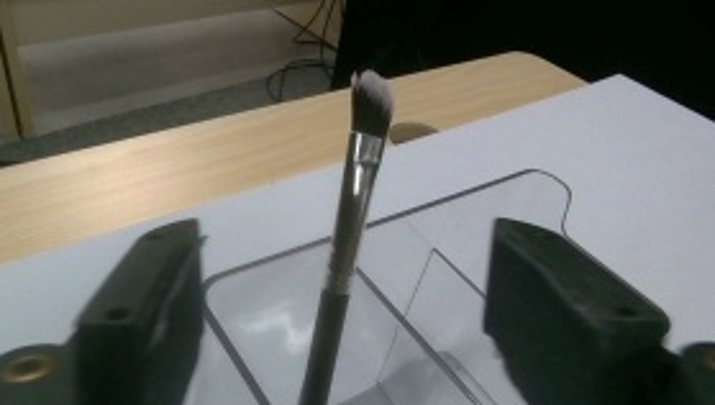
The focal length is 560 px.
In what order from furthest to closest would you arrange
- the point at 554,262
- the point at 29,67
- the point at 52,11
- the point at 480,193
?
the point at 29,67
the point at 52,11
the point at 480,193
the point at 554,262

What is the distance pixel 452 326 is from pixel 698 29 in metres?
0.980

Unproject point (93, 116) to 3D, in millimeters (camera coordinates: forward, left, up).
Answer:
(1475, 732, 239)

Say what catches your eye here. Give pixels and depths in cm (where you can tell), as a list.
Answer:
- clear box (465, 342)
- brush (339, 265): 13.8 cm

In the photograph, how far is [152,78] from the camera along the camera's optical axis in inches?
63.63

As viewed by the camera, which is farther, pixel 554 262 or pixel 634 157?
pixel 634 157

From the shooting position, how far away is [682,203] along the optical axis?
39.9 cm

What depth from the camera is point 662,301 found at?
314mm

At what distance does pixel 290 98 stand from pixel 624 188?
1.514 metres

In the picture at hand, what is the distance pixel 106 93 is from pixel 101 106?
50 millimetres

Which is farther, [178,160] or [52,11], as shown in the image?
[52,11]

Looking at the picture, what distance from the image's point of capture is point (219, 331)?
0.098m

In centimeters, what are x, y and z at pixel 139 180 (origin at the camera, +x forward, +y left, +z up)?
(32.7, 13.3, 1.3)

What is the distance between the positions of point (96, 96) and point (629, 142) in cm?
143.9

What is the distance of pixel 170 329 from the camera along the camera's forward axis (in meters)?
0.076

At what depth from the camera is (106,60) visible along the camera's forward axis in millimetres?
1549

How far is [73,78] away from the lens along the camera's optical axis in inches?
58.07

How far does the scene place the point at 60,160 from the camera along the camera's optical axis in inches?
12.83
